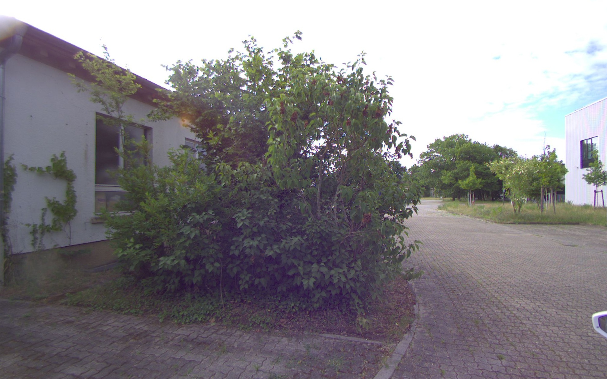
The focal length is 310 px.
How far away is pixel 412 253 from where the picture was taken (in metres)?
8.55

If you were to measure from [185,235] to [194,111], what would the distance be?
3.45 metres

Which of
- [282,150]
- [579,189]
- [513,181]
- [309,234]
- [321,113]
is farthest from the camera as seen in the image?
[579,189]

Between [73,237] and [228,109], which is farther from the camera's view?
[73,237]

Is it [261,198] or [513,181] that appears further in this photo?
[513,181]

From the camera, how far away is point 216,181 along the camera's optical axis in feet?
12.4

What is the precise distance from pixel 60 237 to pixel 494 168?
23.5 m

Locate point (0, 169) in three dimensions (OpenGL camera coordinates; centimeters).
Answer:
(-498, 35, -507)

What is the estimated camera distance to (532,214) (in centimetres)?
1947

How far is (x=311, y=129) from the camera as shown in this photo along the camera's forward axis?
346cm

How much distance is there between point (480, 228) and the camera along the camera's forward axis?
15700 millimetres

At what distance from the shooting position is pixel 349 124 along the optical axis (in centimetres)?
309

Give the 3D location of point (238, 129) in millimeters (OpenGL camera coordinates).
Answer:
(-1009, 900, -4689)

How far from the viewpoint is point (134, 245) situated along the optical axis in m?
4.61

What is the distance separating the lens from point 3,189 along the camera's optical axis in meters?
5.11

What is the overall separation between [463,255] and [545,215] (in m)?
14.6

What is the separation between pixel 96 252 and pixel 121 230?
10.4 ft

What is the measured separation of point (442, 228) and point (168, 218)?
13.9 meters

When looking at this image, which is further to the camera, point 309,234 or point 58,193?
point 58,193

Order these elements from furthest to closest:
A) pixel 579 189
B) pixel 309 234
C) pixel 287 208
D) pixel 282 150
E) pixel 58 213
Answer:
1. pixel 579 189
2. pixel 58 213
3. pixel 287 208
4. pixel 309 234
5. pixel 282 150

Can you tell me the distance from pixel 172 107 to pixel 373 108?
4487 mm

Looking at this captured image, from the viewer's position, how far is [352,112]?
3105 mm

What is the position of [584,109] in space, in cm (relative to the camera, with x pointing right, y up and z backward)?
(4115, 1174, -4603)
